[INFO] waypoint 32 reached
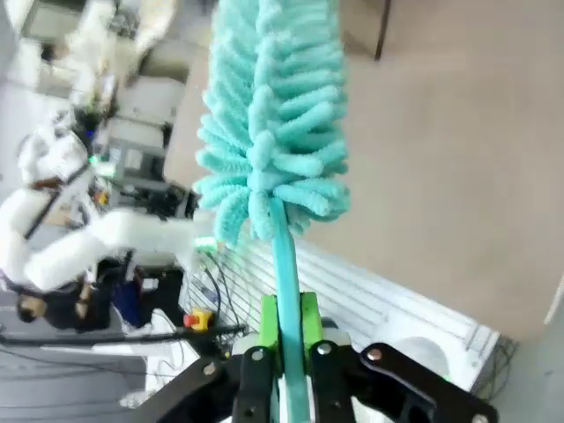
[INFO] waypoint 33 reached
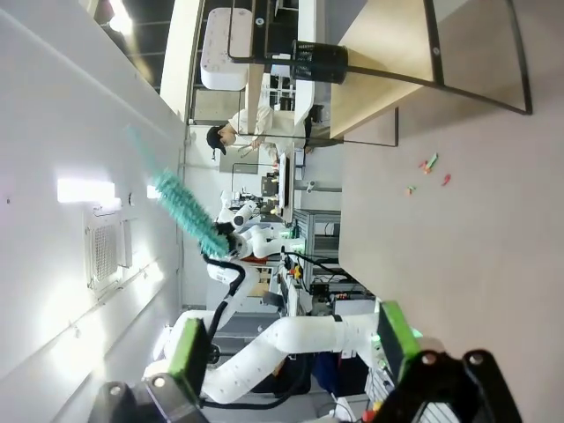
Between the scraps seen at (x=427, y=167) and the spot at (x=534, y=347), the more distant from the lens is the scraps seen at (x=427, y=167).
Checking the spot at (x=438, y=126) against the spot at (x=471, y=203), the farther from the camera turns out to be the spot at (x=438, y=126).
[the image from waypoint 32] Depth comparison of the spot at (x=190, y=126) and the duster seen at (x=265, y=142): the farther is the spot at (x=190, y=126).
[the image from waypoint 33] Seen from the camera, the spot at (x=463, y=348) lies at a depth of 44.9 cm.
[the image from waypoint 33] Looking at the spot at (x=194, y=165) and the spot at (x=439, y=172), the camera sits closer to the spot at (x=439, y=172).
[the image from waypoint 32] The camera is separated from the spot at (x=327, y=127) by 13.1 cm.
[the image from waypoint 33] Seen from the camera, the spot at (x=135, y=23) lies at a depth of 427.1 cm.
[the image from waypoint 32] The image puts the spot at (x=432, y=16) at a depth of 44.3 cm.
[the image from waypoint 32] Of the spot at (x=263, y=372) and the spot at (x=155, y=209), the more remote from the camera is the spot at (x=155, y=209).
